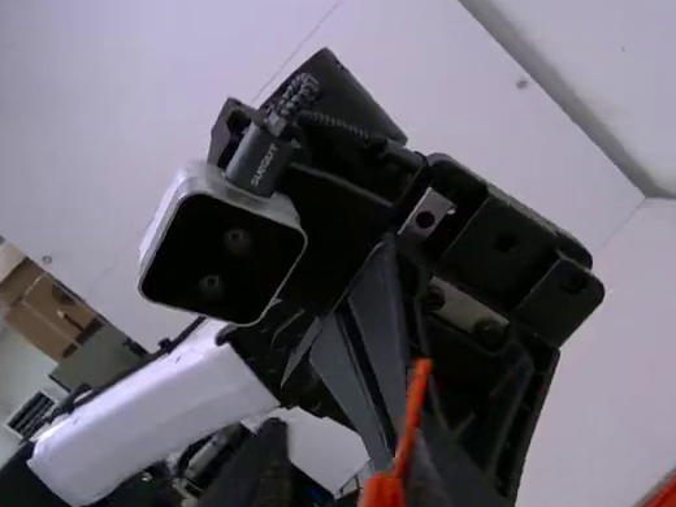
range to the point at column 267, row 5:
78 centimeters.
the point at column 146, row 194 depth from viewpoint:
82 centimeters.
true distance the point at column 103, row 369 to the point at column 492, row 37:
160 centimeters.
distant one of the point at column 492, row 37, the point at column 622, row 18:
The point at column 492, row 37.
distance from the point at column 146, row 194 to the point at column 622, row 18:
71 centimeters.
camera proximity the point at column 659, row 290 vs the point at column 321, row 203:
The point at column 321, row 203.
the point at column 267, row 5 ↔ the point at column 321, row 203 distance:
71 centimeters.
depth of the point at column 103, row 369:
175 centimeters.
